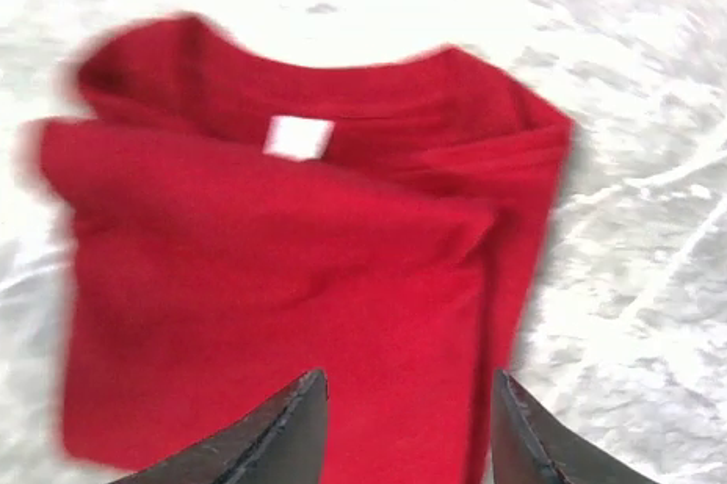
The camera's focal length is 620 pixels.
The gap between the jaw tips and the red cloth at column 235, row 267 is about 0.170 m.
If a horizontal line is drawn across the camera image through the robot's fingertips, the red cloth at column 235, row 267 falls above it.
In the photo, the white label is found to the left of the gripper.
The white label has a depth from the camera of 0.315 m.
